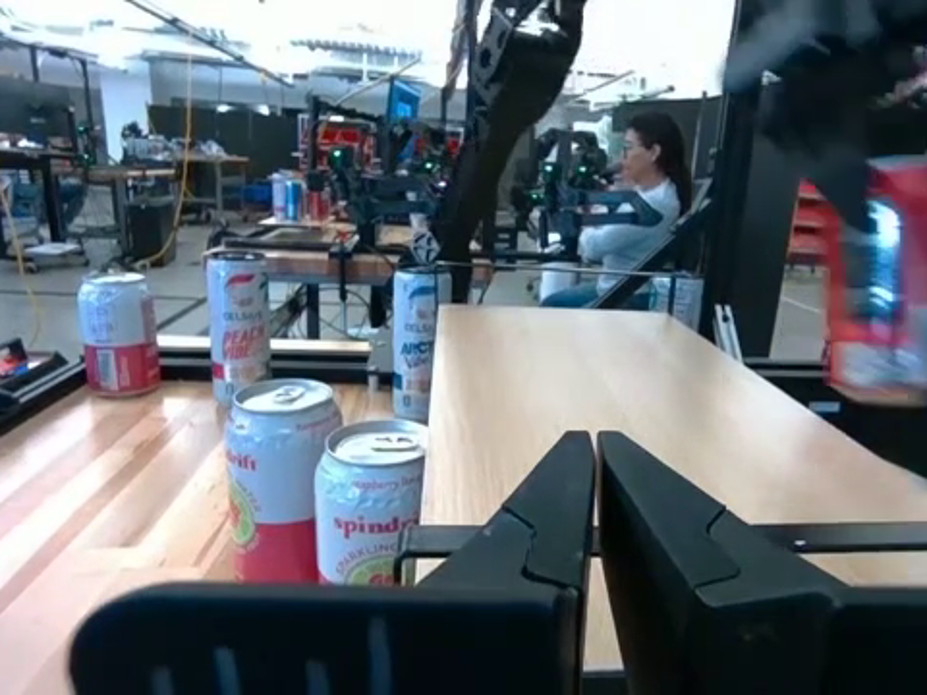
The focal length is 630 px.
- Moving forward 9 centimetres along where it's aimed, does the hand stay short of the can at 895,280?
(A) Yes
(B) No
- A
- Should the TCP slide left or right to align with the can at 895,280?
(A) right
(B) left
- A
